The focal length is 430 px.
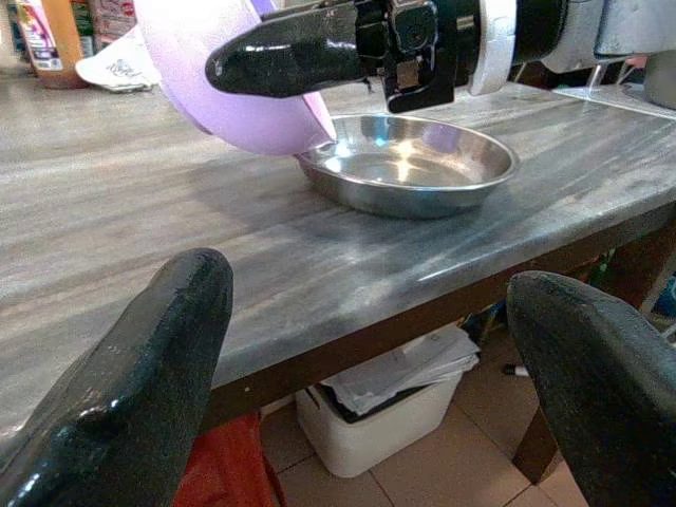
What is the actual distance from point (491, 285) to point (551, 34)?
0.446ft

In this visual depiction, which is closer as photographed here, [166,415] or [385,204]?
[166,415]

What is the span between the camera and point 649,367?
60 millimetres

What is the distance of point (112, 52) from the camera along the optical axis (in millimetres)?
547

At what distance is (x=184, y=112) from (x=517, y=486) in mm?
960

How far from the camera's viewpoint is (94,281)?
7.70 inches

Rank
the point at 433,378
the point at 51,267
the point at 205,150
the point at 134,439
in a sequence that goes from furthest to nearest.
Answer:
1. the point at 433,378
2. the point at 205,150
3. the point at 51,267
4. the point at 134,439

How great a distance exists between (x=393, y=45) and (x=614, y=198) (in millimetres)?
243

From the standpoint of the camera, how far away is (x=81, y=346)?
0.16m

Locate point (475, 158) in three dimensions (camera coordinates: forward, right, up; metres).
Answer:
(0.322, 0.101, 0.070)

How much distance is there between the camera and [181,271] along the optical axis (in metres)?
0.08

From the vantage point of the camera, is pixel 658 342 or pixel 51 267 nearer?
pixel 658 342

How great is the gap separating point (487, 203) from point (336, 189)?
105mm

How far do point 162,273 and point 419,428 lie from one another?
0.92 m

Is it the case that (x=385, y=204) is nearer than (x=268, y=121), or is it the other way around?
(x=268, y=121)

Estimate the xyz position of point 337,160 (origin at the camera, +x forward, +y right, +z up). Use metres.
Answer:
(0.321, -0.003, 0.069)

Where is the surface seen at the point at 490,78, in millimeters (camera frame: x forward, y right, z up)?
(169, 59, 68)

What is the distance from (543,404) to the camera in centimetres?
8.5

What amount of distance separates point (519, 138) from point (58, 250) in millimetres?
401

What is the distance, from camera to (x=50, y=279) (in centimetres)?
19.4

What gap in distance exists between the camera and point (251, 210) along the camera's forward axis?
263 millimetres

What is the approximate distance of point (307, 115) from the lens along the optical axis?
0.21 metres

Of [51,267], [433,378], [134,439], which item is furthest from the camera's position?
[433,378]
